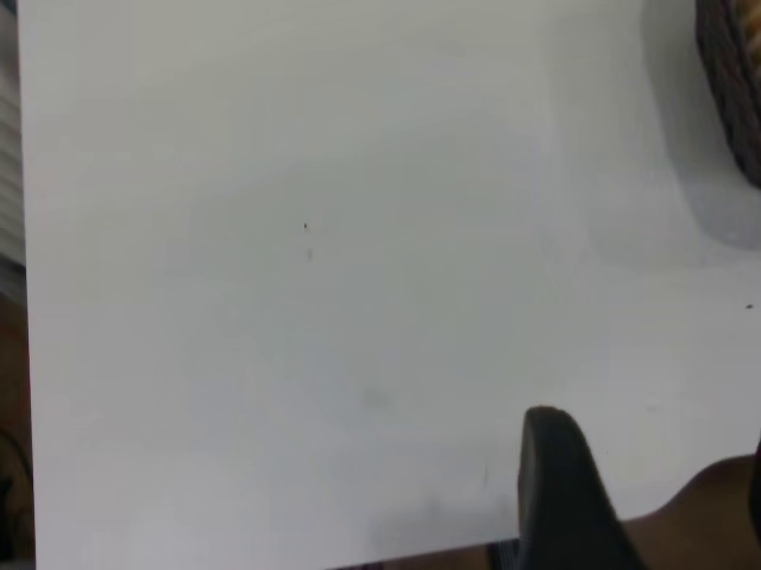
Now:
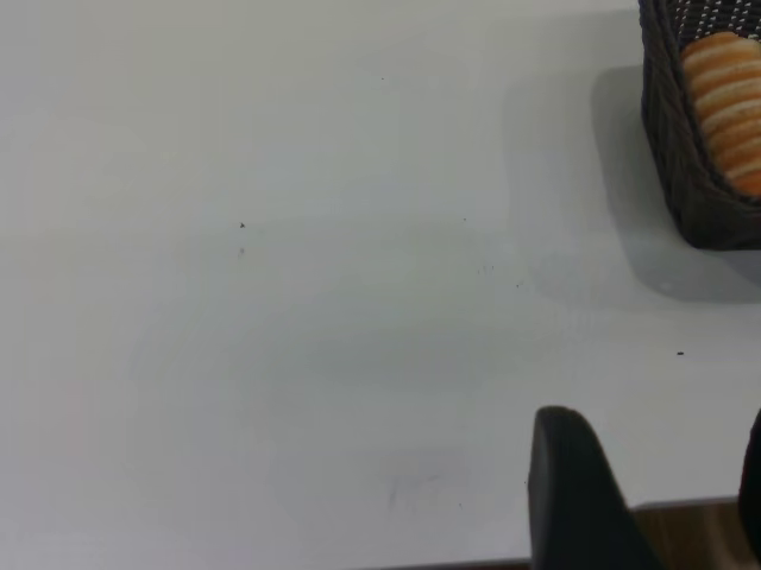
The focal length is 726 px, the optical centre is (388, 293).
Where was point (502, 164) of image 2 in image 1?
[552, 119]
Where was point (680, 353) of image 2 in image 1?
[749, 304]
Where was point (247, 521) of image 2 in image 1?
[356, 508]
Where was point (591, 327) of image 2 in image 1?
[657, 288]
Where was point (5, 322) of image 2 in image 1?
[107, 347]
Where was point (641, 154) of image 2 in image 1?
[698, 88]
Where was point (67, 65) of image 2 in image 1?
[101, 70]
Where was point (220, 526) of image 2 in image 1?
[333, 515]
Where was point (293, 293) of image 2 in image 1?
[361, 288]
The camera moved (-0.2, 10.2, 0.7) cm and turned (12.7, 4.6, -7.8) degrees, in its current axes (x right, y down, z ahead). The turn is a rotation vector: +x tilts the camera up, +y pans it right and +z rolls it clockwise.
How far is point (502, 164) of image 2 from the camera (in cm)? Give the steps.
Same point in image 1: (552, 119)
Lens distortion: small
Corrected for the turn = (552, 119) rotated by (-12.7, -4.6, 7.8) degrees = (499, 303)
Parallax in y = 303 - 164 = 139 px
Pixels from centre = 303 - 293 = 10 px
Depth = (focal length * move down - pixels from centre * move ahead) / parallax = (726 * 10.2 - 10 * 0.7) / 139 = (7405.2 - 7) / 139 = 7398.2 / 139 = 53.2 cm
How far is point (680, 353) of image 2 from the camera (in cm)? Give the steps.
Same point in image 1: (749, 304)
Lens distortion: small
Corrected for the turn = (749, 304) rotated by (-12.7, -4.6, 7.8) degrees = (674, 510)
Parallax in y = 510 - 353 = 157 px
Pixels from centre = 510 - 293 = 217 px
Depth = (focal length * move down - pixels from centre * move ahead) / parallax = (726 * 10.2 - 217 * 0.7) / 157 = (7405.2 - 151.9) / 157 = 7253.3 / 157 = 46.2 cm
